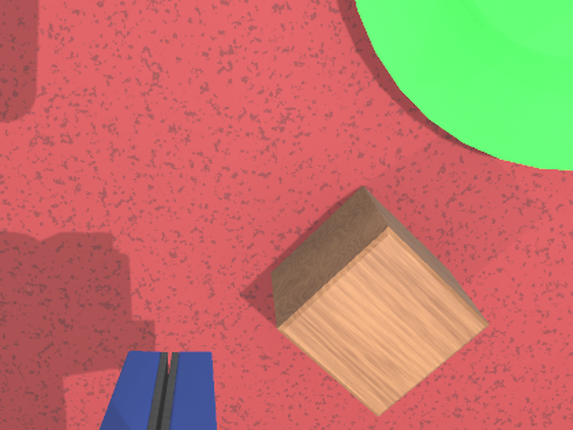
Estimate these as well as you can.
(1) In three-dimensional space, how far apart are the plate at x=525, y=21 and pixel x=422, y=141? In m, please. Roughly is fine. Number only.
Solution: 0.05
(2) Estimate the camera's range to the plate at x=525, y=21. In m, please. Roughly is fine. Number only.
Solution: 0.22
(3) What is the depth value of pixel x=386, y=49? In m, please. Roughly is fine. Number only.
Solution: 0.21
